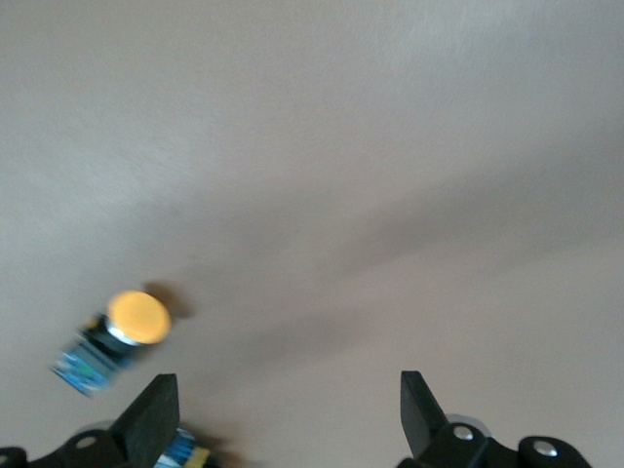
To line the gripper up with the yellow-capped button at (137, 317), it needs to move 4.2 inches left.
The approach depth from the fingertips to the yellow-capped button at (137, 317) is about 3.2 inches.
